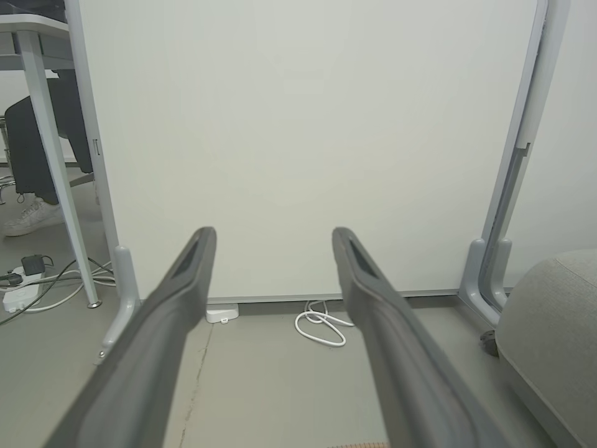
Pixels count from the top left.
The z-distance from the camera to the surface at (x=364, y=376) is 725 millimetres.
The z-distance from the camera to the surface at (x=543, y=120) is 738 millimetres.
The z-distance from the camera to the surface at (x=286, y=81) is 644 millimetres.
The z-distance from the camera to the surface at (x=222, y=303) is 890 millimetres.
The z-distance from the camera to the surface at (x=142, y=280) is 803 millimetres.
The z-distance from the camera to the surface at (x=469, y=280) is 905 millimetres.
